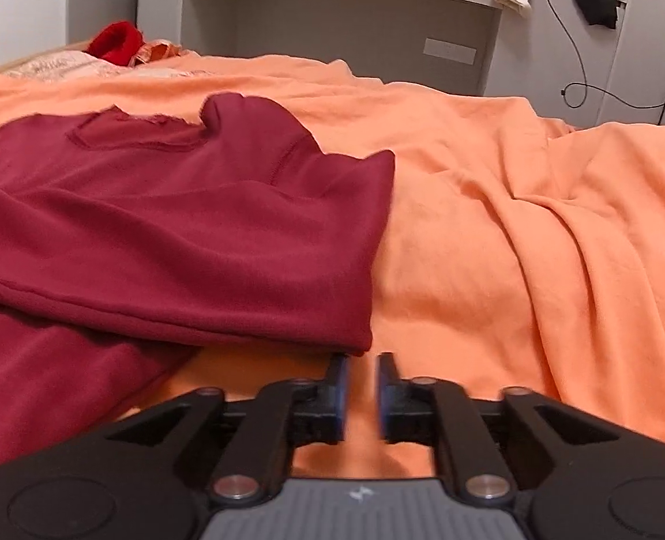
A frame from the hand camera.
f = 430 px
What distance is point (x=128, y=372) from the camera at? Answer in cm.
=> 14.9 cm.
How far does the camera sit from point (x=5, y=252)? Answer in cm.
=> 19.5 cm.
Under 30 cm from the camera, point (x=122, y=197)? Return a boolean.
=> True
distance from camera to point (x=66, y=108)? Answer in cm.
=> 42.6 cm.
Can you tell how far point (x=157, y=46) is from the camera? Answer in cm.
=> 113.5 cm.
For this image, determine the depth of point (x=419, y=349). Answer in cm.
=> 19.6 cm.
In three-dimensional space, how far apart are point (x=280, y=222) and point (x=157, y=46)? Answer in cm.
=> 124.7 cm.
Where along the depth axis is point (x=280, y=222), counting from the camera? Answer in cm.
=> 23.0 cm.
